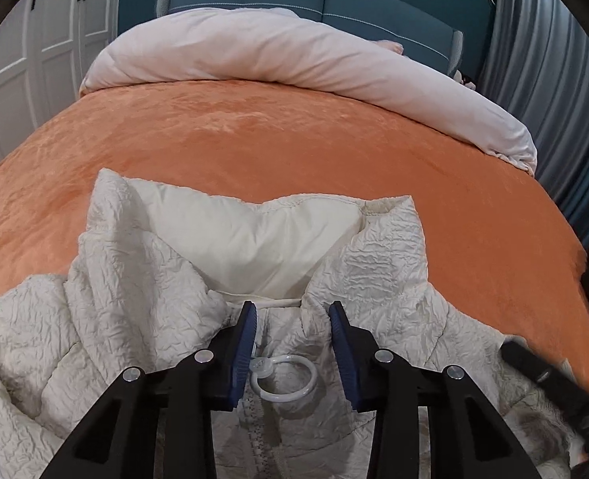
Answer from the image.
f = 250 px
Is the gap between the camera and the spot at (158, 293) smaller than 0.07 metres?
nope
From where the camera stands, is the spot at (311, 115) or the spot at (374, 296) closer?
spot at (374, 296)
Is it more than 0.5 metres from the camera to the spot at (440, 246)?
nope
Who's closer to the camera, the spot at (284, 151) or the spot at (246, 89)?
spot at (284, 151)
